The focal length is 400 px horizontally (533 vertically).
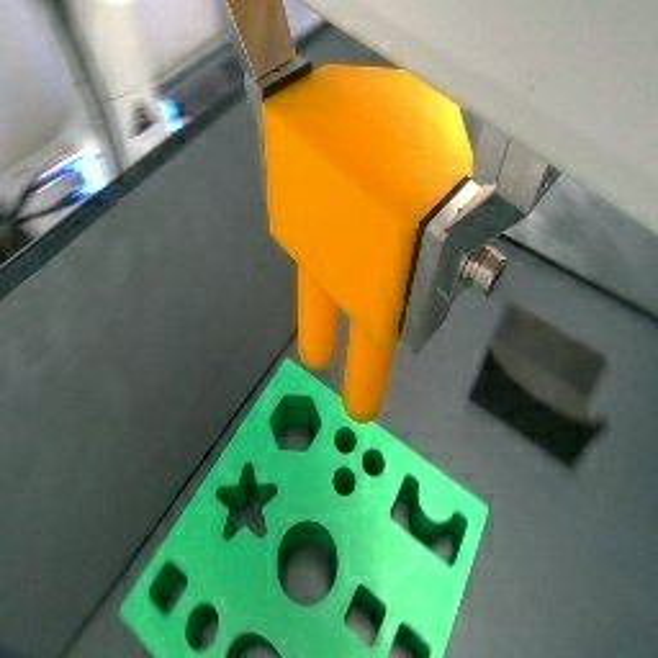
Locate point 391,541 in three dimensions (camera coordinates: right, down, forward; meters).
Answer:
(0.062, 0.137, 0.349)

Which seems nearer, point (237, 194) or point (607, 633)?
point (607, 633)

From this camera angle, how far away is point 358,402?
0.603 feet

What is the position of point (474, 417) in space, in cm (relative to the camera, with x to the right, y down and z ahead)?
(17.6, 7.4, 46.1)

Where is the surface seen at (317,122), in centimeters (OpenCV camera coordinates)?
(-0.1, -5.0, 12.6)

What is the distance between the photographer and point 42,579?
342 millimetres

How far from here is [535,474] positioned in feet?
1.408

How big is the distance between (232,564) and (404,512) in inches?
6.79

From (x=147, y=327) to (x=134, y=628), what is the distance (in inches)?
7.88

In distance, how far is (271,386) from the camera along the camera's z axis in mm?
426

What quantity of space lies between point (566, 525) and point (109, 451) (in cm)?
45.3

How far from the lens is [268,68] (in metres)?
0.132

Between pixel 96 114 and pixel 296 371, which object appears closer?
pixel 296 371

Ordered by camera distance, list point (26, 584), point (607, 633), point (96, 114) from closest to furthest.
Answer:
point (26, 584), point (607, 633), point (96, 114)

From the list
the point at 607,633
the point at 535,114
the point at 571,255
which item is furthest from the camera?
the point at 571,255

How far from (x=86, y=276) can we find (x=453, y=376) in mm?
404

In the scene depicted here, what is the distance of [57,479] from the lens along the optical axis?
13.76 inches

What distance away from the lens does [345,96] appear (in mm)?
136

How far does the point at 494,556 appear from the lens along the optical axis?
389mm

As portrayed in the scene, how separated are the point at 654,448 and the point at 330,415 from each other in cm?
36.2

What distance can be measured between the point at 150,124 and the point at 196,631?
0.630 metres

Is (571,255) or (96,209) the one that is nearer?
(96,209)

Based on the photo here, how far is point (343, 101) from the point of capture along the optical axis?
0.134 metres
